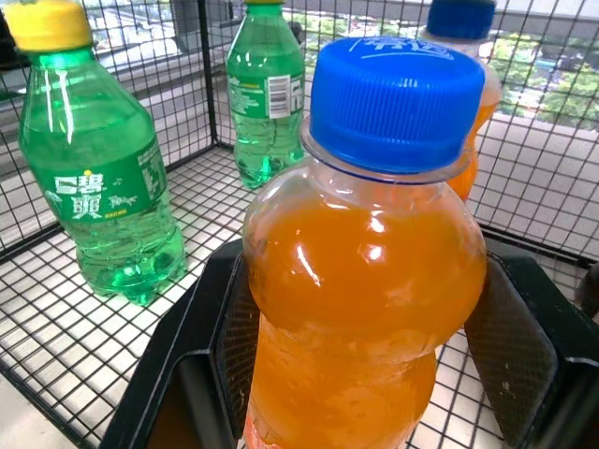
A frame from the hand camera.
How far away from the viewer does the bottle at x=365, y=271 sit, in inches?

2.7

What's the camera's distance to the spot at x=241, y=296, in inches?

2.9

Give the 3D distance separating the spot at x=529, y=311 and the bottle at x=365, y=271. (in inches)

1.1

